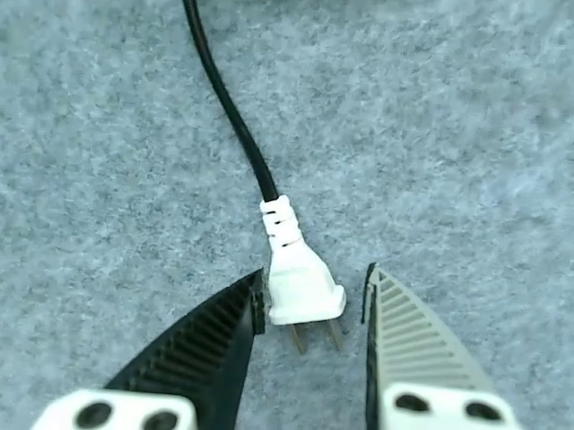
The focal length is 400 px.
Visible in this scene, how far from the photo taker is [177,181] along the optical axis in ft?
0.415

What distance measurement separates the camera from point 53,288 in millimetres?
145

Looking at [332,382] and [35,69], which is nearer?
[35,69]

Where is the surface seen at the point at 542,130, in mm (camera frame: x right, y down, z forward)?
(70, -23, 111)

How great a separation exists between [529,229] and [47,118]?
0.149 meters

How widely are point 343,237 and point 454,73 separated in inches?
2.21

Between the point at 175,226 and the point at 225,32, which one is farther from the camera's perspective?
the point at 175,226

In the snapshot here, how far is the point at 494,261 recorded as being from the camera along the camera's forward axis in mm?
126

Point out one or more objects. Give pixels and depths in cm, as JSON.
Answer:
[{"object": "grey carpet", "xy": [447, 134], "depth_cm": 11.4}, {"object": "white two-prong plug", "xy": [303, 288], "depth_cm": 12.4}]

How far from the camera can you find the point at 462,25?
0.104 m

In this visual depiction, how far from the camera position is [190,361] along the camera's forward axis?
0.288 ft

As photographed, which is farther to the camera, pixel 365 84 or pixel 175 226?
pixel 175 226

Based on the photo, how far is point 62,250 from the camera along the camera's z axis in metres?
0.139

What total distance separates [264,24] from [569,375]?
0.151 m

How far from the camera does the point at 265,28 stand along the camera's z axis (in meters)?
0.109

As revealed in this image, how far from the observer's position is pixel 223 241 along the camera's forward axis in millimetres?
133

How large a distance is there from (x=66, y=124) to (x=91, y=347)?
83 millimetres

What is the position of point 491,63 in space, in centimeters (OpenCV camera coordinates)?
(5.3, -4.0, 10.6)
